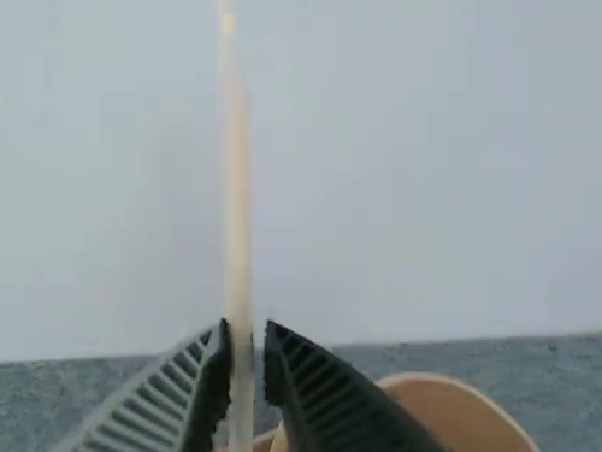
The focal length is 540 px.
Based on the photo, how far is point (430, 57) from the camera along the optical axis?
0.340m

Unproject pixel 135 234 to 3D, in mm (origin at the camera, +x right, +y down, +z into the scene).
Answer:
(-103, 5, 334)

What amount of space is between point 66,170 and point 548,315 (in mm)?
483

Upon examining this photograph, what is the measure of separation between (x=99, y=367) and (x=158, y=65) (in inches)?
8.84

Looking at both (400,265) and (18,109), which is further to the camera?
(400,265)

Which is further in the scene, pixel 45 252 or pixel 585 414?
pixel 585 414

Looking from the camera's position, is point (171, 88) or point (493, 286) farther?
point (493, 286)

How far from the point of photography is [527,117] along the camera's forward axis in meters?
0.402

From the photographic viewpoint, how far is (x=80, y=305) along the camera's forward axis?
1.154 feet

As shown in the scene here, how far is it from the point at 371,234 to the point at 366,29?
0.152 meters

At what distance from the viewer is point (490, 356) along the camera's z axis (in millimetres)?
532

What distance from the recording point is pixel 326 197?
1.231ft

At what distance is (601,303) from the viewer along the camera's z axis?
58.8cm

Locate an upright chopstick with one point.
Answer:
[236, 198]

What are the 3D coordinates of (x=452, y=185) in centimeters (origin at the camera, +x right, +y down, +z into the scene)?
(11.1, -3.0, 41.1)

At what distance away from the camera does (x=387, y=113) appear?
1.156 feet

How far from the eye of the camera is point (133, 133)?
29.9 centimetres

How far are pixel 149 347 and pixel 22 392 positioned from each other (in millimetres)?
89
